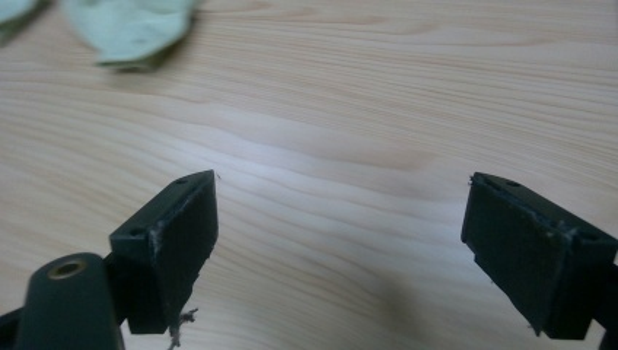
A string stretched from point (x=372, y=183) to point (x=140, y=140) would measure 0.14 meters.
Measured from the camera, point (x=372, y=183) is 0.16 meters away.
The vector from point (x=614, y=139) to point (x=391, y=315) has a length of 0.14 meters.
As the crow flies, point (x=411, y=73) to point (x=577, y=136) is 0.09 meters.
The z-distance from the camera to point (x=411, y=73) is 0.19 meters.
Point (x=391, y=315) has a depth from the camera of 0.13 meters.
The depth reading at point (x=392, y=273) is 0.14 meters.
